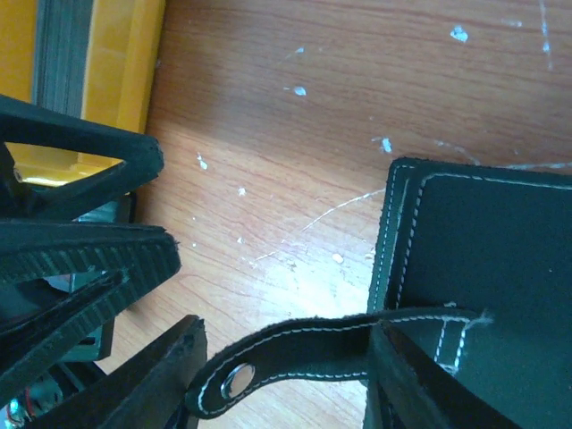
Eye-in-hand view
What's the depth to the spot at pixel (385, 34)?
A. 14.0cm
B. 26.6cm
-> A. 14.0cm
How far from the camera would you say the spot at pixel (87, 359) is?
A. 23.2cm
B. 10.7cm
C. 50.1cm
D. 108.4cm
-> A. 23.2cm
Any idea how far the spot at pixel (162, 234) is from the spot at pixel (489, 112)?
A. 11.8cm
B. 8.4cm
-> A. 11.8cm
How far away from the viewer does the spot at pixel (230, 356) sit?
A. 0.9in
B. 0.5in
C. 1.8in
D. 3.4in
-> D. 3.4in
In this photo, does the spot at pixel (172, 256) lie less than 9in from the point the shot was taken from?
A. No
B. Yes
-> B. Yes
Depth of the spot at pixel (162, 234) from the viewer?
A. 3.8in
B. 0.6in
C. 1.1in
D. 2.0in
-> A. 3.8in
